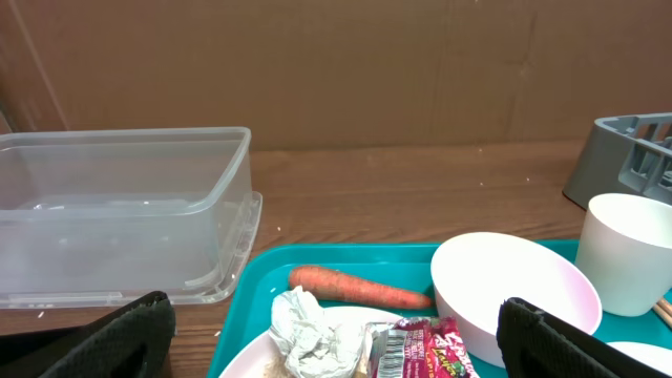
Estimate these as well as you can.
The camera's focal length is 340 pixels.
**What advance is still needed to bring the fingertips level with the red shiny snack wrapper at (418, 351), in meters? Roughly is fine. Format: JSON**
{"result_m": 0.07}

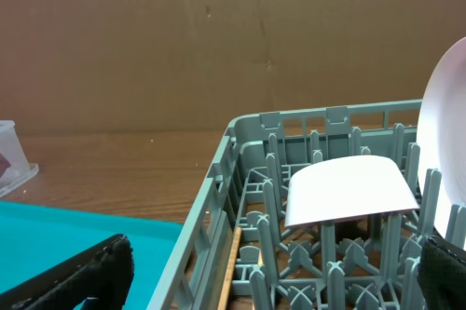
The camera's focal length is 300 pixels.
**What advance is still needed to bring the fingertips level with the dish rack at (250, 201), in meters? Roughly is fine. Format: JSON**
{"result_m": 0.27}

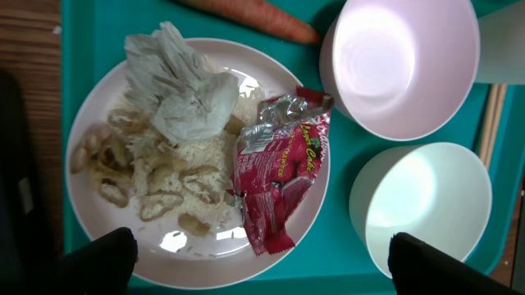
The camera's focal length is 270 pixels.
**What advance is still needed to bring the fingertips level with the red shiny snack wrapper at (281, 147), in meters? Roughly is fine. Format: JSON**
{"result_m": 0.09}

